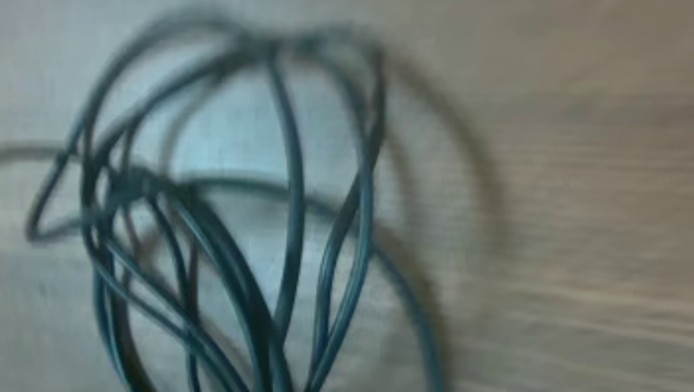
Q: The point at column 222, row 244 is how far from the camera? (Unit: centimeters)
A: 20.0 centimeters
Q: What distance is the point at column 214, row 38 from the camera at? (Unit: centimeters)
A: 22.1 centimeters
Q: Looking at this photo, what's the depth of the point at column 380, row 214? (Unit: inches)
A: 7.3 inches
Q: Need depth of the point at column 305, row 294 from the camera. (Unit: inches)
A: 7.6 inches
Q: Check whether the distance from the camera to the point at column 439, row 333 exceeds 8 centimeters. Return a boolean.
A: true
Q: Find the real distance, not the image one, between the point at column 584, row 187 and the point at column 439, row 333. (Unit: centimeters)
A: 5.3 centimeters
